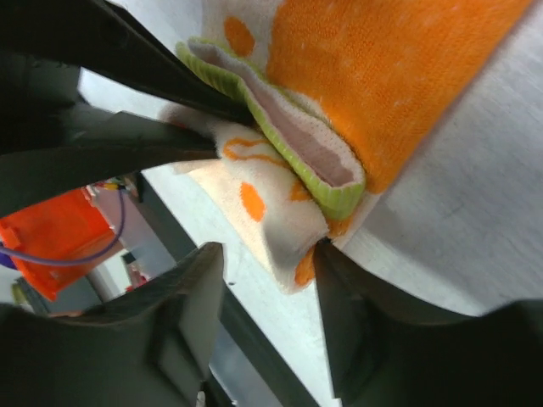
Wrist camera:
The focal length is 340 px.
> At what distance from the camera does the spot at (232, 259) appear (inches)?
The spot at (232, 259) sits about 12.3 inches away.
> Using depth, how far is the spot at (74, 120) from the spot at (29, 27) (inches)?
I'd say 1.7 inches.
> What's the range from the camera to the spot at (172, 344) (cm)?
The spot at (172, 344) sits about 7.4 centimetres away.
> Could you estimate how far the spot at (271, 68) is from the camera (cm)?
Approximately 14.7 centimetres.
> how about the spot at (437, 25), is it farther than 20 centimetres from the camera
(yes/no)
no
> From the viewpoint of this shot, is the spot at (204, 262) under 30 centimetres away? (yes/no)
yes
